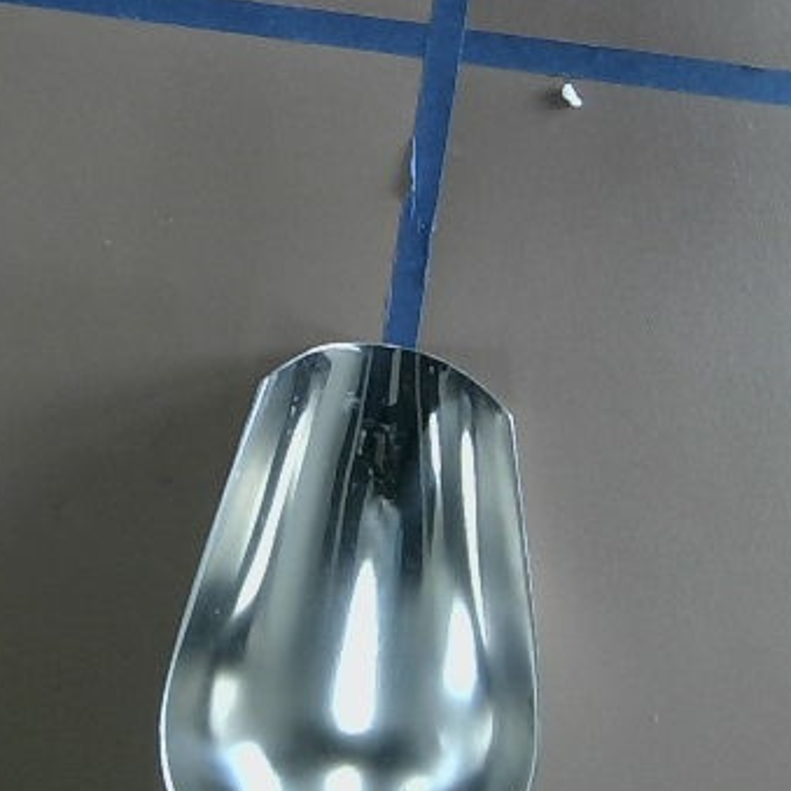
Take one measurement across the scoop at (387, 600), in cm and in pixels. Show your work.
True size: about 9.5 cm
Edge pixels: (190, 600), (533, 600)
Apparent size = 533 - 190 = 343 px
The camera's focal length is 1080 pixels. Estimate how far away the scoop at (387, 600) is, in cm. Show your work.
Distance from the camera = focal length * true size / apparent size = 1080 * 9.5 / 343 = 29.9 cm
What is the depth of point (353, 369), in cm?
30.9
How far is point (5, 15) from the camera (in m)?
0.321
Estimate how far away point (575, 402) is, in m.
0.316
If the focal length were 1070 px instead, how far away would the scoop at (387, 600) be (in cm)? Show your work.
Distance from the camera = focal length * true size / apparent size = 1070 * 9.5 / 343 = 29.6 cm
